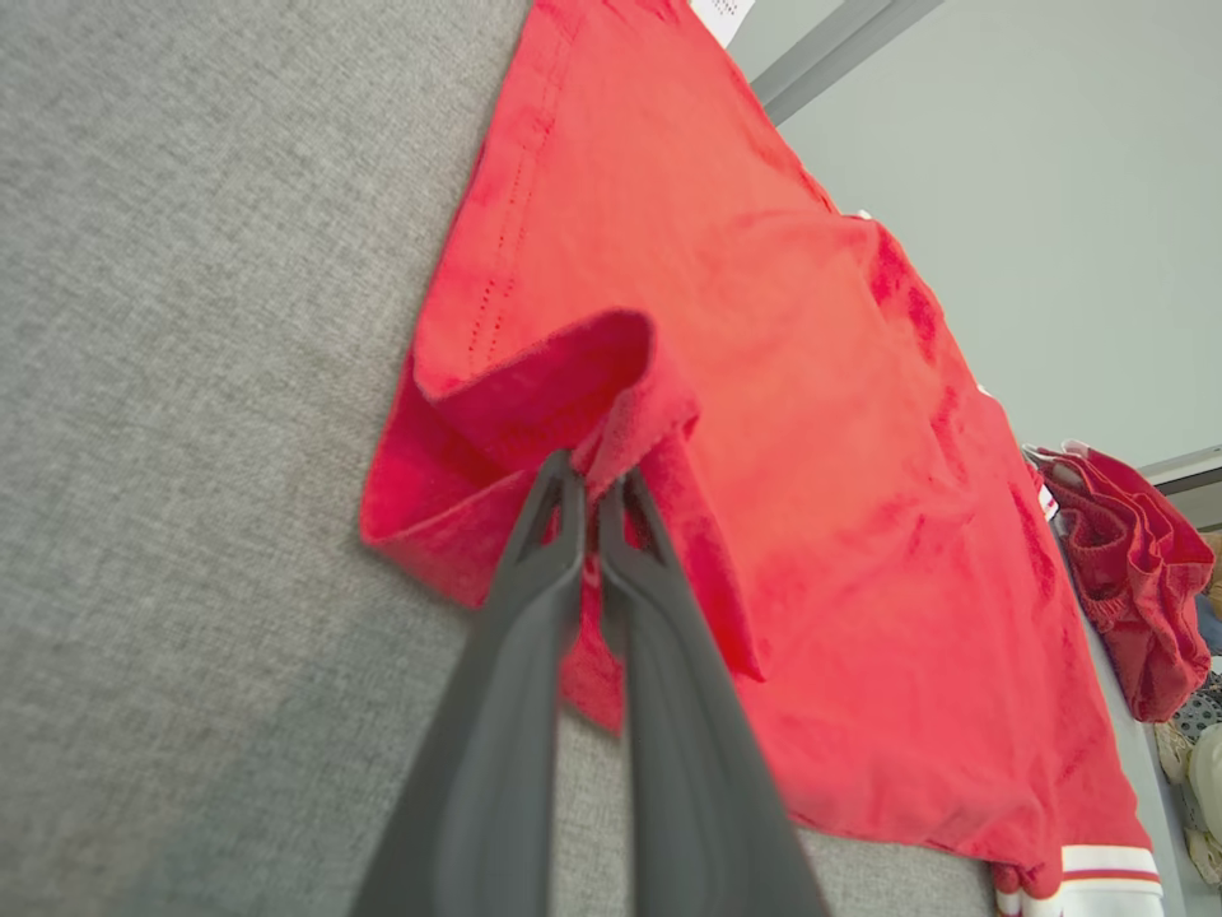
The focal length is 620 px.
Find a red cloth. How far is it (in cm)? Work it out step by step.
Pixel: (1139, 555)
Edges: (1109, 456), (1185, 701)
Size in the image = √((1185 - 1109)² + (701 - 456)²) = 257 px
True size ≈ 17.2 cm
Depth = focal length · true size / size in the image = 620 · 17.2 / 257 = 41.5 cm
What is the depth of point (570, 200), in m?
0.17
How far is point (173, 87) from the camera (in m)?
0.11
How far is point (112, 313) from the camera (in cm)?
9.2
